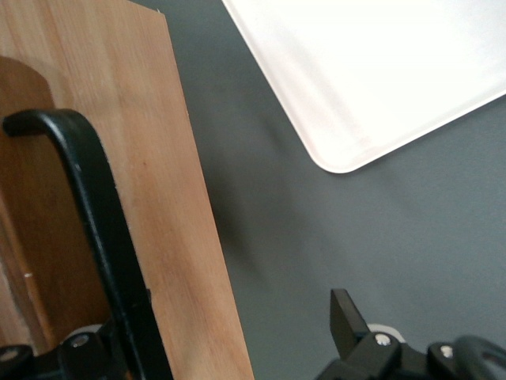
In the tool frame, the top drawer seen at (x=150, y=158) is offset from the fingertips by 51 mm to the left, 68 mm up and 27 mm forward.
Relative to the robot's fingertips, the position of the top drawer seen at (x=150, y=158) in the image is higher.
